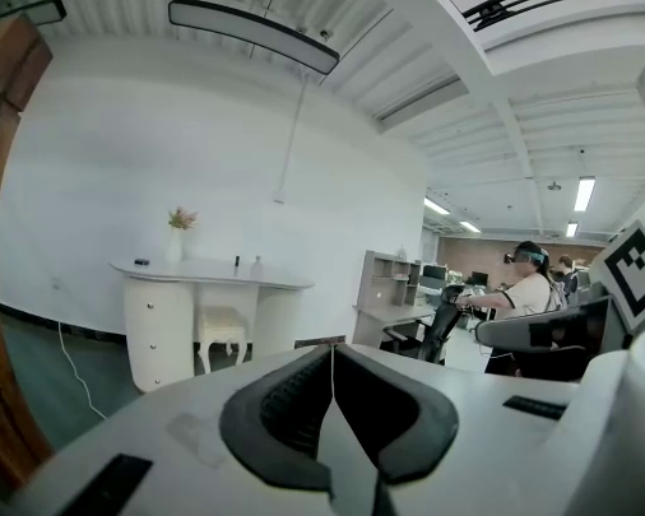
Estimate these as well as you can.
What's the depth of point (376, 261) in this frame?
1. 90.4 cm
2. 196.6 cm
2

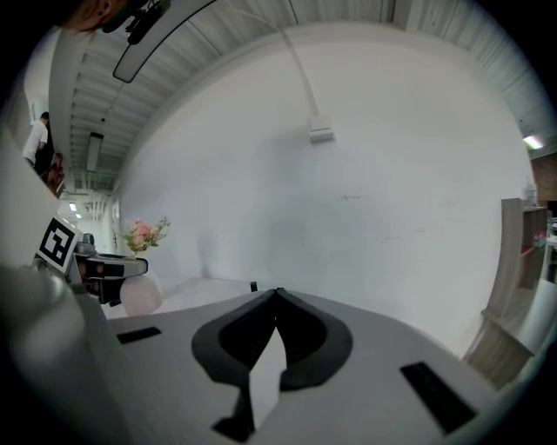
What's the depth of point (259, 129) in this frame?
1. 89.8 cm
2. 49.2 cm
2

